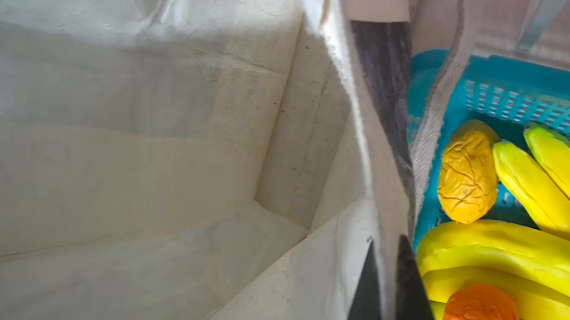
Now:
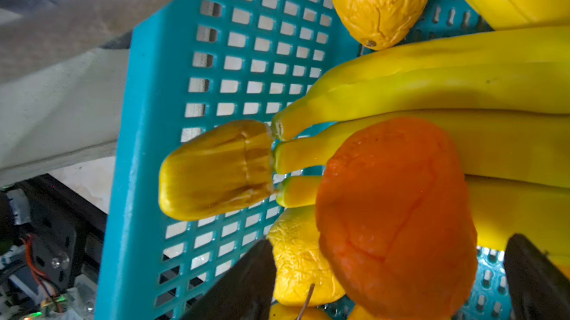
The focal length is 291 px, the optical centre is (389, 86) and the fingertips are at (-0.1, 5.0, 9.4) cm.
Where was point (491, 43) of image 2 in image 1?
[537, 243]
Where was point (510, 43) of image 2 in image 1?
[548, 249]
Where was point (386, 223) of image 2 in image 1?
out of view
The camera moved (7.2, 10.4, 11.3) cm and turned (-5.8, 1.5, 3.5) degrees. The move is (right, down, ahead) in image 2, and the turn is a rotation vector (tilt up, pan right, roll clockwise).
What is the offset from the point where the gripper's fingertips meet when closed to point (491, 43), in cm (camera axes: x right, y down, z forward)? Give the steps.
In image 1: (537, 243)
Lens distortion: small, but non-square pixels can throw off triangulation
Estimated depth ≈ 13.0 cm
Right of the camera = (x − centre x) × depth ÷ focal length = (491 − 389) × 13.0 ÷ 291 = 4.6 cm
Down from the camera = (y − centre y) × depth ÷ focal length = (43 − 86) × 13.0 ÷ 291 = -1.9 cm
Offset = (right, down, depth) − fingertips = (4.6, -1.9, 13.0) − (-0.1, 5.0, 9.4) = (4.7, -6.9, 3.6) cm
Between the fingers? no
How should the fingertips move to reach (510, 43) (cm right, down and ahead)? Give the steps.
In image 1: (548, 249)
Lens distortion: small, but non-square pixels can throw off triangulation
Estimated depth ≈ 12.4 cm
Right of the camera = (x − centre x) × depth ÷ focal length = (510 − 389) × 12.4 ÷ 291 = 5.2 cm
Down from the camera = (y − centre y) × depth ÷ focal length = (43 − 86) × 12.4 ÷ 291 = -1.8 cm
Offset = (right, down, depth) − fingertips = (5.2, -1.8, 12.4) − (-0.1, 5.0, 9.4) = (5.3, -6.8, 3.0) cm
Between the fingers? no
